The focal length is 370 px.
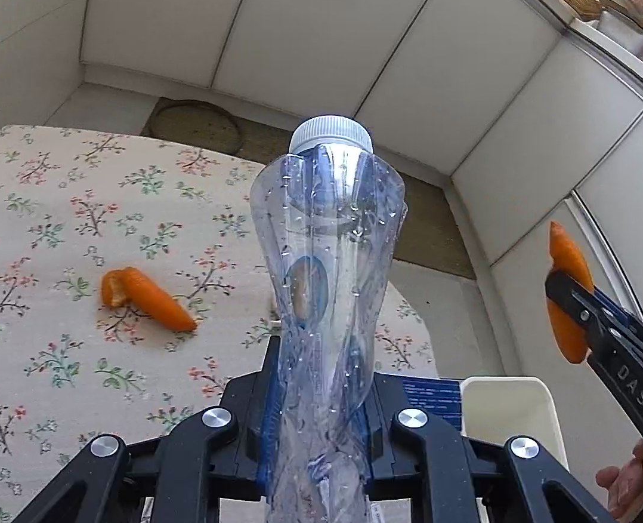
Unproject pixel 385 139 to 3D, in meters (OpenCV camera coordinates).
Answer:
(0.191, -0.365, 1.052)

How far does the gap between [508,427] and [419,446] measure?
580mm

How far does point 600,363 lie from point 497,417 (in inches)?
20.01

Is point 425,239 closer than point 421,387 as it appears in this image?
No

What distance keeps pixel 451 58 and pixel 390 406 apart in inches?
39.38

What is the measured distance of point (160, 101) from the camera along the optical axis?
0.886m

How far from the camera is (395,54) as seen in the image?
2.721ft

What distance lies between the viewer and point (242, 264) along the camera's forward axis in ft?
1.226

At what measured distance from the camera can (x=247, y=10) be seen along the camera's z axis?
2.335 ft

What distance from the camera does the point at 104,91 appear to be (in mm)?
828

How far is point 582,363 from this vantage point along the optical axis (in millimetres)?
608

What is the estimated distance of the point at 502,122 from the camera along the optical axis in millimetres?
962

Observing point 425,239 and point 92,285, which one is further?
point 425,239

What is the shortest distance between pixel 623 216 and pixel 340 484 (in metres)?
0.820

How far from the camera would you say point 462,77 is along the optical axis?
0.878 m

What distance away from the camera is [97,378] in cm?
24.7

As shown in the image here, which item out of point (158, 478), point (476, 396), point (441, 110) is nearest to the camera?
point (158, 478)

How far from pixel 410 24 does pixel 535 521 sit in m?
0.976

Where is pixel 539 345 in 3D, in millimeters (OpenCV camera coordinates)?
(504, 196, 729)

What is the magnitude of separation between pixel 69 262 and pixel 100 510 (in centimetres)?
31.0

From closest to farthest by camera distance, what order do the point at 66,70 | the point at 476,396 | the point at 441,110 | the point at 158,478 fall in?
the point at 158,478 → the point at 476,396 → the point at 66,70 → the point at 441,110

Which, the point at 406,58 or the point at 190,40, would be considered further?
the point at 406,58

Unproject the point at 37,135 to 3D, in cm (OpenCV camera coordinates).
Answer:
(-35.6, -15.7, 34.1)
